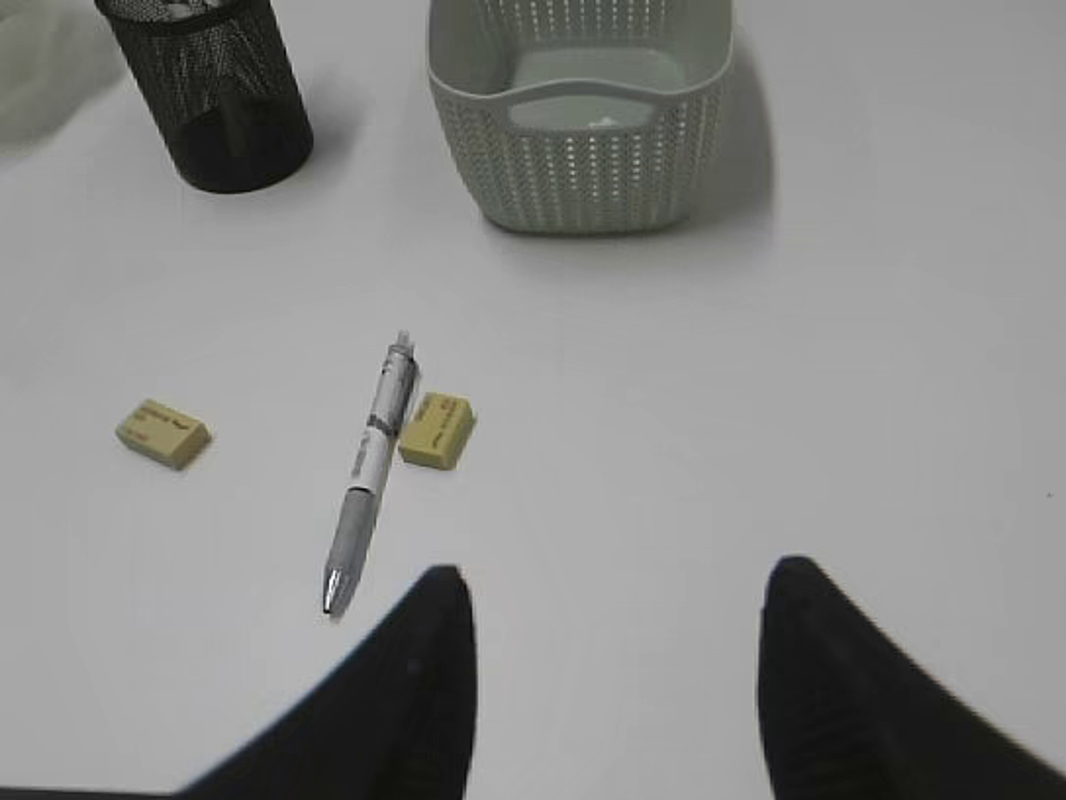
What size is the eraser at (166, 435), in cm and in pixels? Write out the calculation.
True size ≈ 3.3 cm
Edges: (129, 417), (199, 452)
Size in the image = sqrt((199 - 129)^2 + (452 - 417)^2) = 78 px
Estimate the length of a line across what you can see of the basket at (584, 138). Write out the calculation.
True size ≈ 12.9 cm
Edges: (441, 116), (720, 116)
Size in the image = 720 - 441 = 279 px
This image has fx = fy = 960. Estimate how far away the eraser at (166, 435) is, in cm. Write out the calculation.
Depth = focal length * true size / size in the image = 960 * 3.3 / 78 = 40.6 cm
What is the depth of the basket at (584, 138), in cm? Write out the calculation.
Depth = focal length * true size / size in the image = 960 * 12.9 / 279 = 44.4 cm
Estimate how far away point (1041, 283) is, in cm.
47.0
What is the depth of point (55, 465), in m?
0.414
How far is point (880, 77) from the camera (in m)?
0.579
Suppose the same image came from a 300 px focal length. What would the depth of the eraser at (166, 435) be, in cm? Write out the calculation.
Depth = focal length * true size / size in the image = 300 * 3.3 / 78 = 12.7 cm
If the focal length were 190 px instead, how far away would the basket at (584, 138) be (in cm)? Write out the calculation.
Depth = focal length * true size / size in the image = 190 * 12.9 / 279 = 8.8 cm
